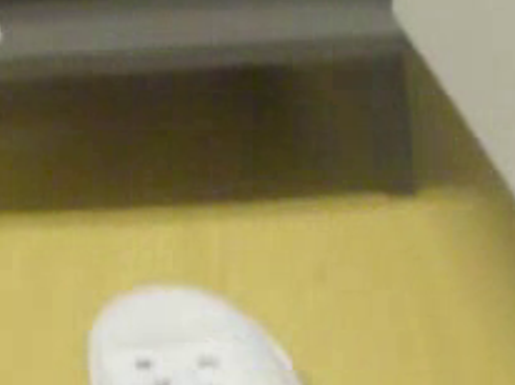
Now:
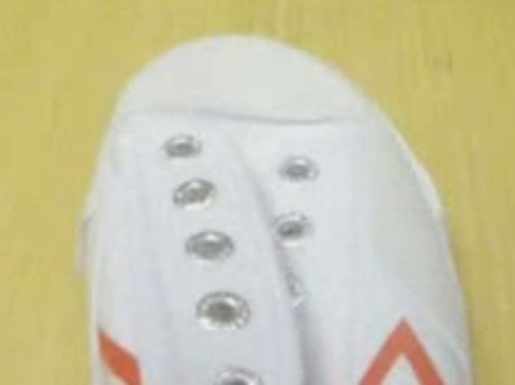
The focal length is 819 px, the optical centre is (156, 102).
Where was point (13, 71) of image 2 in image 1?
[36, 298]
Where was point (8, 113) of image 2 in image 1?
[37, 328]
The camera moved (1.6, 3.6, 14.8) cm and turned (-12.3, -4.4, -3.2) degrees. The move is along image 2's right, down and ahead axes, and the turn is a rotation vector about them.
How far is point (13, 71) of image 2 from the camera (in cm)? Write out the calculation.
Match in image 1: (36, 298)
Lens distortion: too large to triangulate
Depth ≈ 29.1 cm
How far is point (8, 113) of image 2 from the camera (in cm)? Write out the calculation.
Match in image 1: (37, 328)
Lens distortion: too large to triangulate
Depth ≈ 27.6 cm
